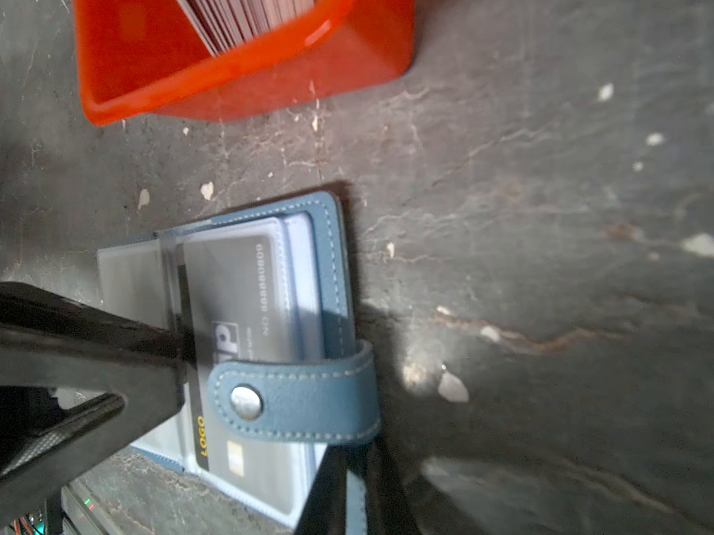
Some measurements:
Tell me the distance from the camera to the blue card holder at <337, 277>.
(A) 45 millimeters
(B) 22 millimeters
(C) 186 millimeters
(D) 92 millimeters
(D)

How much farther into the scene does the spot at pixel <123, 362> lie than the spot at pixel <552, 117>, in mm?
29 millimeters

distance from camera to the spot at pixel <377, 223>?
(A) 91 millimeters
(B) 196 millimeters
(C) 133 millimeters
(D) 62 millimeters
(A)

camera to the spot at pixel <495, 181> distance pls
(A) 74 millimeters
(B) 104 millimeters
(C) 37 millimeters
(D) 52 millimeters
(A)

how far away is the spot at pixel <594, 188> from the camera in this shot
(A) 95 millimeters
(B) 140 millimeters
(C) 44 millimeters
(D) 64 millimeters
(D)

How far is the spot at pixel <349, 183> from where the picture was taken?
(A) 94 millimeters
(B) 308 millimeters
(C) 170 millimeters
(A)

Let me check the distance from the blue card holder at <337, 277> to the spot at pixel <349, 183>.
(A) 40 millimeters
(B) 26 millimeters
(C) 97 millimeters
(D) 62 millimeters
(B)

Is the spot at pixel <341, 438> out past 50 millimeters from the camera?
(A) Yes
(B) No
(A)

